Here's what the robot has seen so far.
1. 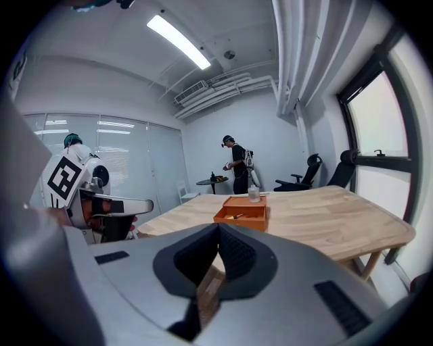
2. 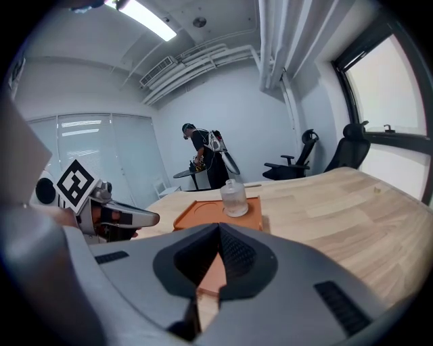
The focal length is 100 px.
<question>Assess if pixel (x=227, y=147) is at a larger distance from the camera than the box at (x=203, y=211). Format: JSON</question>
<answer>{"result": true}</answer>
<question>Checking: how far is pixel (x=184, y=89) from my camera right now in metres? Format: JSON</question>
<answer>{"result_m": 2.04}</answer>
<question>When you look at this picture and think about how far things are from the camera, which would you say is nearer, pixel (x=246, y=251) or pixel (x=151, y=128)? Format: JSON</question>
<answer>{"result": "pixel (x=246, y=251)"}</answer>
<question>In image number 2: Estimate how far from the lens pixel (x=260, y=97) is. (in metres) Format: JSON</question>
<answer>{"result_m": 1.64}</answer>
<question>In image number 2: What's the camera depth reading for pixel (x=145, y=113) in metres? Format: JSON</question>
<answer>{"result_m": 2.08}</answer>
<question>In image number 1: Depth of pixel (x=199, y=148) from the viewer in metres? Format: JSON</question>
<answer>{"result_m": 2.89}</answer>
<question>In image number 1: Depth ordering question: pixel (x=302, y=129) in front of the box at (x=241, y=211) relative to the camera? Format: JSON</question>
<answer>{"result": false}</answer>
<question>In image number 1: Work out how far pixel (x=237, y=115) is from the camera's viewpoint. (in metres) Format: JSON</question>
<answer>{"result_m": 2.36}</answer>
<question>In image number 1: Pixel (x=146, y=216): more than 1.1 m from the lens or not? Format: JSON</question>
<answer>{"result": true}</answer>
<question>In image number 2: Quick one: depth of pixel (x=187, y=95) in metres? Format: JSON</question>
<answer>{"result_m": 2.05}</answer>
